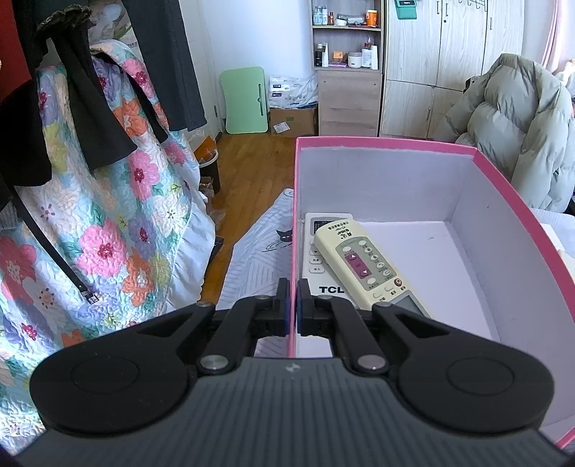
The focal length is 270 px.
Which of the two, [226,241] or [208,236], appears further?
[226,241]

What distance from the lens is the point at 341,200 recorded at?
29.5 cm

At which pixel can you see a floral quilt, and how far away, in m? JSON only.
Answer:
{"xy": [107, 222], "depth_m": 0.557}

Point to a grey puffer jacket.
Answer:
[514,122]

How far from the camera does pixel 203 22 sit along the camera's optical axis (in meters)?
1.62

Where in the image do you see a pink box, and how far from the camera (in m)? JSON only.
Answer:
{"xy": [510, 201], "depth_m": 0.188}

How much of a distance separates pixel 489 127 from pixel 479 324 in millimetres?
888

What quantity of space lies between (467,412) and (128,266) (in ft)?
2.56

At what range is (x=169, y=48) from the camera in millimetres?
581

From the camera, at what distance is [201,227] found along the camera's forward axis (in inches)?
42.24

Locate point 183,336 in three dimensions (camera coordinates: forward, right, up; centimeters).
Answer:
(6.8, -3.1, -3.3)

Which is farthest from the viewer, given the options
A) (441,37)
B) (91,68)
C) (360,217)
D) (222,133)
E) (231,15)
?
(222,133)

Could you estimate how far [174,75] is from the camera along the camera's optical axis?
2.056 feet

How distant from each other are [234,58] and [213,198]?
122.6cm

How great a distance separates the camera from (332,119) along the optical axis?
1.86 meters

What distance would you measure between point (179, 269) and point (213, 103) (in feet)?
5.44

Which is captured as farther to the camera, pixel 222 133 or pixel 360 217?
pixel 222 133

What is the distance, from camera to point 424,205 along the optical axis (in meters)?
0.29

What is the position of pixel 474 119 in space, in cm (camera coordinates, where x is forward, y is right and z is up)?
(83.8, 74.6, 40.9)

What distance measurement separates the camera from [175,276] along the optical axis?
920 mm
